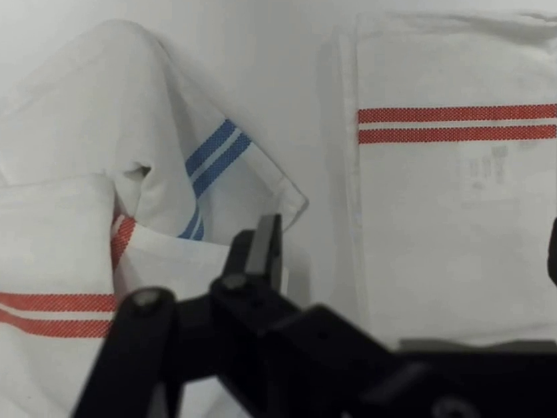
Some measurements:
longest side of the towel seen at (452, 77)	24.7 centimeters.
the towel seen at (452, 77) width estimate	15.6 centimeters.
the towel seen at (452, 77) depth estimate	35.5 centimeters.
